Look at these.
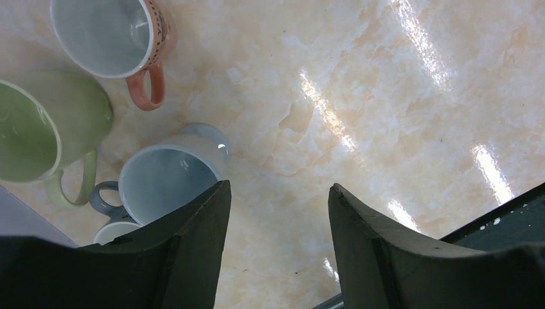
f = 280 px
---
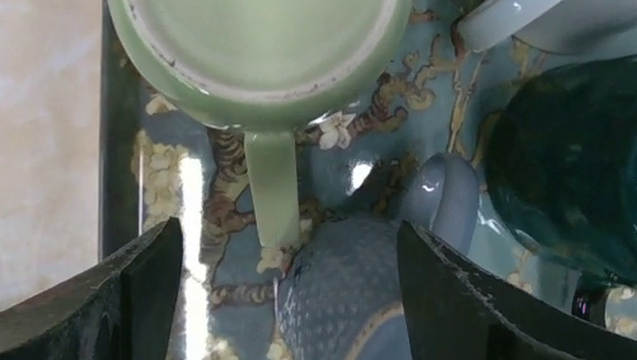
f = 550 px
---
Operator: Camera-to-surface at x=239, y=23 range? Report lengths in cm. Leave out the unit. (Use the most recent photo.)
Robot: 13.9
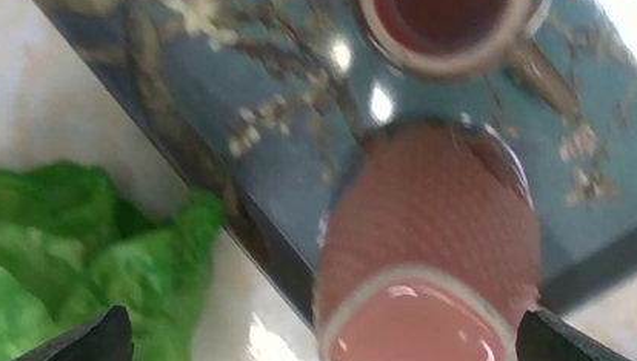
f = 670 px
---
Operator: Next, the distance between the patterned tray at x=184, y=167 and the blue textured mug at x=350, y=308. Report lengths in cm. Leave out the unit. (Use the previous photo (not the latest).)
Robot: 9.8
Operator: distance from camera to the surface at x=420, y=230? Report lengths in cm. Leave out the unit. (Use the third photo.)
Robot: 18.0
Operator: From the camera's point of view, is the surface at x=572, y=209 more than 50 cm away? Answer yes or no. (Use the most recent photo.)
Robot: No.
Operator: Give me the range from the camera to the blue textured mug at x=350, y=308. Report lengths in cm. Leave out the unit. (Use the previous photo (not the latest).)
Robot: 16.3
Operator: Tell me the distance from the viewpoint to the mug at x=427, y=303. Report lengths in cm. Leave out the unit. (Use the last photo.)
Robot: 17.0
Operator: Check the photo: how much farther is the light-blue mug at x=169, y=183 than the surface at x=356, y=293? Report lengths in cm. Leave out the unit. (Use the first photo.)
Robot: 18.1
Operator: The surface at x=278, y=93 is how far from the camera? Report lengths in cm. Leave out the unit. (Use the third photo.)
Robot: 27.0
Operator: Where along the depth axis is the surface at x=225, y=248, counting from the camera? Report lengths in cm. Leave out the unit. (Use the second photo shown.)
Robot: 22.9
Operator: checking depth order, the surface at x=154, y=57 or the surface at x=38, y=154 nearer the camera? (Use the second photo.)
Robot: surface at x=154, y=57
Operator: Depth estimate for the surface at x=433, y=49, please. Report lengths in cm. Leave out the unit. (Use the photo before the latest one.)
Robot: 23.1
